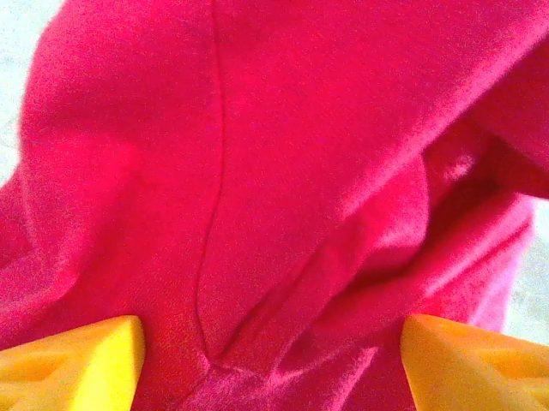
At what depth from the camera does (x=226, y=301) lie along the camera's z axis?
8.7 cm

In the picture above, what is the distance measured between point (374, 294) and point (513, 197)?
0.05 metres

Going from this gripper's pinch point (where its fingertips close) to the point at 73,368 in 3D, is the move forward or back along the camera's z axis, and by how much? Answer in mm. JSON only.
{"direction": "back", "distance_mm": 29}

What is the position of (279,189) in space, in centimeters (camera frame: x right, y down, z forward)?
(0.2, -0.4, 8.4)

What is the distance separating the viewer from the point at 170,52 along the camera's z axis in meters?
0.09

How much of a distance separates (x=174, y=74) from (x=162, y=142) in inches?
0.73

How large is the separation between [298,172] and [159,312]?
5.3 cm

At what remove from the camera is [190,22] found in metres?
0.09

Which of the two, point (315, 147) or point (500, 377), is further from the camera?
point (315, 147)

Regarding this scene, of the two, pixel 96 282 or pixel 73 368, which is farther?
pixel 96 282

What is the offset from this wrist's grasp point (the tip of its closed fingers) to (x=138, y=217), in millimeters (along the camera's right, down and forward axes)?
(-38, -32, 3)

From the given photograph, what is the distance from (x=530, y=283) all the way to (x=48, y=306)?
0.30 meters

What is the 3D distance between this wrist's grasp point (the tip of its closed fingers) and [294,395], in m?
0.02

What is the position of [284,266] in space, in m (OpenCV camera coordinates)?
(0.004, 0.015, 0.084)

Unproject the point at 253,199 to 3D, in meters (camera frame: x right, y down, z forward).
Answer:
(-0.004, -0.002, 0.087)

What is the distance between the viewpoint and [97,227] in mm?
94

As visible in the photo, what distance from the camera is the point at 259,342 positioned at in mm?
86

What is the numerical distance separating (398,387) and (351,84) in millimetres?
88

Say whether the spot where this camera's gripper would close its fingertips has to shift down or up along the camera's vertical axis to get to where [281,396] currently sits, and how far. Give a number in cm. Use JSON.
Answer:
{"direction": "down", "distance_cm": 2.1}

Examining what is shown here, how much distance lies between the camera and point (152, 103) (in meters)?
0.09

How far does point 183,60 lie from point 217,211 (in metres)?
0.04

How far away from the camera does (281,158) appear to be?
8.5cm

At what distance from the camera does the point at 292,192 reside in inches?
3.27

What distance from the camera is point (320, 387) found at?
10.0 centimetres
